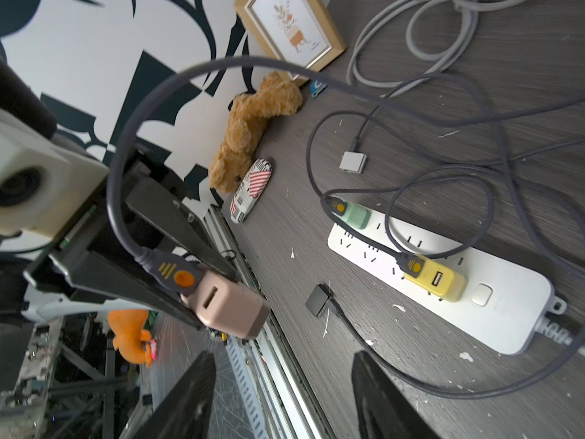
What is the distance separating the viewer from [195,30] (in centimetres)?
53.7

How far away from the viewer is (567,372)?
0.673 ft

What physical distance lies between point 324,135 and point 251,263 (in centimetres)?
29.6

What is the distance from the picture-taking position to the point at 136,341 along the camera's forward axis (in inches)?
30.69

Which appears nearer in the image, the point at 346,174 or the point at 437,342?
the point at 437,342

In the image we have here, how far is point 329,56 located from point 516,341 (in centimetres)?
50.7

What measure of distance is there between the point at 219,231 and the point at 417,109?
530 millimetres

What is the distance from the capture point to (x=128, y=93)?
0.530 metres

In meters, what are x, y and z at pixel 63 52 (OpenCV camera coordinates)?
(-0.426, -0.290, 0.451)

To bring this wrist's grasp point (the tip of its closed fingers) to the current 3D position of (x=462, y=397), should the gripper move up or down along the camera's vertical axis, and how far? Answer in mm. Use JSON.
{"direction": "down", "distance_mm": 113}

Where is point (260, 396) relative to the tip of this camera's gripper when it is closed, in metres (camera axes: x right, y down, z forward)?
(-0.056, 0.240, 0.335)

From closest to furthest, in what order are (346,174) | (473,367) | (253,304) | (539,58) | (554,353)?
(253,304) < (554,353) < (473,367) < (539,58) < (346,174)

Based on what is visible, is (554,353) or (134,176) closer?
(134,176)

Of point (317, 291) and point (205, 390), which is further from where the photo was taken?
point (317, 291)

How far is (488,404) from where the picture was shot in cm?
23.3

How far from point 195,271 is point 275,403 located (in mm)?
361

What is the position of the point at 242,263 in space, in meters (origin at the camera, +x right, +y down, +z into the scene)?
(-0.117, 0.095, 0.568)

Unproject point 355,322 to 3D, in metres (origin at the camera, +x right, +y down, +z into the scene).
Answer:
(0.087, 0.135, 0.343)

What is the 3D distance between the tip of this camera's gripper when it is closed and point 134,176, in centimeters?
14.6

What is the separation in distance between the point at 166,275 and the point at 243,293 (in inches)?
1.76

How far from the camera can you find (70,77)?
0.471 metres

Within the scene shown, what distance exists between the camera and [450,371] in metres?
0.257

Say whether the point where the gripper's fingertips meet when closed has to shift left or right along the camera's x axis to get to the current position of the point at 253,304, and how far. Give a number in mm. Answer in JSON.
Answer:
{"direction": "left", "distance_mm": 23}

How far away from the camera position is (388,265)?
0.983 ft

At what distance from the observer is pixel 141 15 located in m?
0.482

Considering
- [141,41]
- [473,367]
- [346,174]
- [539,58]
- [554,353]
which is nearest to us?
[554,353]

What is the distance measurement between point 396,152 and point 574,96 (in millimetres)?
169
